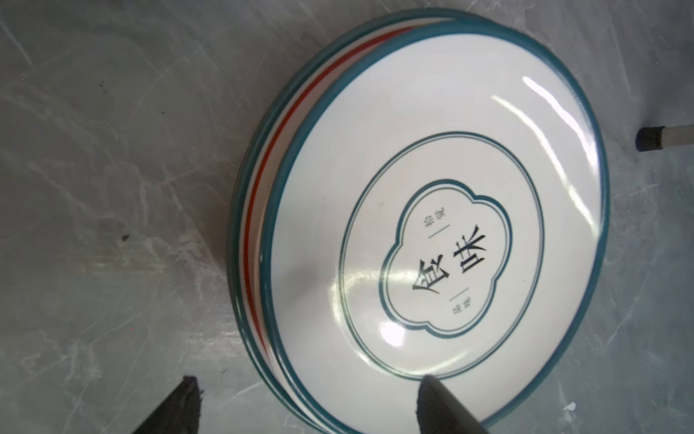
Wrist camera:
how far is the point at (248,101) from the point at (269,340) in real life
10.0 cm
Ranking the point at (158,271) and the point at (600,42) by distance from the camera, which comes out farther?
The point at (600,42)
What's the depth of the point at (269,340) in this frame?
10.9 cm
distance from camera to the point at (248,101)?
13.4 cm
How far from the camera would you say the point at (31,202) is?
10.5 cm
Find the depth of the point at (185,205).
12.8 cm
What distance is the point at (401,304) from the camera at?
14.3 cm
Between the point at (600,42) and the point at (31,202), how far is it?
32.8 cm
